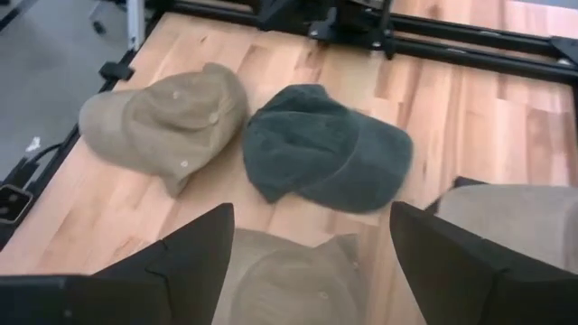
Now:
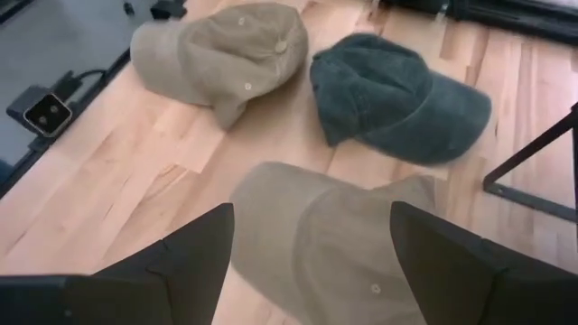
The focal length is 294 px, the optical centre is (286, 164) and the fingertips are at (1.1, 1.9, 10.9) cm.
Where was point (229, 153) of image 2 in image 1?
[180, 218]
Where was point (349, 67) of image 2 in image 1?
[276, 133]
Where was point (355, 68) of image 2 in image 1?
[281, 135]
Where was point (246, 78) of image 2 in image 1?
[183, 154]
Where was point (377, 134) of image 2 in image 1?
[310, 190]
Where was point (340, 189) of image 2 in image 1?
[280, 246]
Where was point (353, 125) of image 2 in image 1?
[286, 184]
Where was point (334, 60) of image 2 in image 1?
[261, 129]
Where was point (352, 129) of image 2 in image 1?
[287, 188]
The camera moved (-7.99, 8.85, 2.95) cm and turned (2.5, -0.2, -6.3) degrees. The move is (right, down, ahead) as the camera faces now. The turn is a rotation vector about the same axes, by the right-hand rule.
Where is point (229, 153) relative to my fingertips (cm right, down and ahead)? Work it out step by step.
Same point in image 1: (180, 218)
Lens distortion: small
Corrected for the turn = (180, 218) rotated by (-2.5, 0.2, 6.3) degrees = (174, 219)
Parallax in y = 219 - 153 = 66 px
Pixels from centre = 219 - 164 = 55 px
Depth = (focal length * move down - pixels from centre * move ahead) / parallax = (294 * 8.85 - 55 * 2.95) / 66 = (2601.9 - 162.25) / 66 = 2439.65 / 66 = 37.0 cm
Right of the camera = (x - centre x) * depth / focal length = (229 - 286) * 37.0 / 294 = -7.2 cm
Down from the camera = (y - centre y) * depth / focal length = (153 - 164) * 37.0 / 294 = -1.4 cm
From the fingertips = (right, down, depth) - fingertips = (-7.2, -1.4, 37.0) - (1.1, 1.9, 10.9) = (-8.3, -3.3, 26.1) cm
Is that point where the fingertips would close? no
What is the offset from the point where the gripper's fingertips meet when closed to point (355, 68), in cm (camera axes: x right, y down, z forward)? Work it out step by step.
Same point in image 1: (281, 135)
Lens distortion: small
Corrected for the turn = (281, 135) rotated by (-2.5, 0.2, 6.3) degrees = (285, 148)
Parallax in y = 148 - 68 = 80 px
Pixels from centre = 148 - 164 = -16 px
Depth = (focal length * move down - pixels from centre * move ahead) / parallax = (294 * 8.85 - (-16) * 2.95) / 80 = (2601.9 - (-47.2)) / 80 = 2649.1 / 80 = 33.1 cm
Right of the camera ≈ 7.8 cm
Down from the camera ≈ -11.0 cm
From the fingertips = (right, down, depth) - fingertips = (7.8, -11.0, 33.1) - (1.1, 1.9, 10.9) = (6.7, -12.9, 22.2) cm
Is that point where the fingertips would close? no
